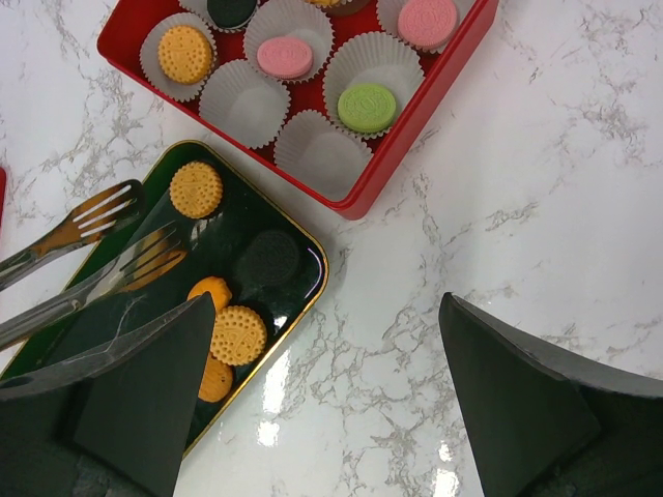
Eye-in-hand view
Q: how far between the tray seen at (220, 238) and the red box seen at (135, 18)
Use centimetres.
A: Approximately 19.4 centimetres.
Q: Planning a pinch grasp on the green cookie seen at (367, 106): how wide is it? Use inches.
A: Approximately 1.7 inches.
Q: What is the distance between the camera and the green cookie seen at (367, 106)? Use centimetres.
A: Approximately 30.6 centimetres.
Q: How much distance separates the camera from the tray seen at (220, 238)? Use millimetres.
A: Approximately 347 millimetres.
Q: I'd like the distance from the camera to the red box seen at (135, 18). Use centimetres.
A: Approximately 33.0 centimetres.
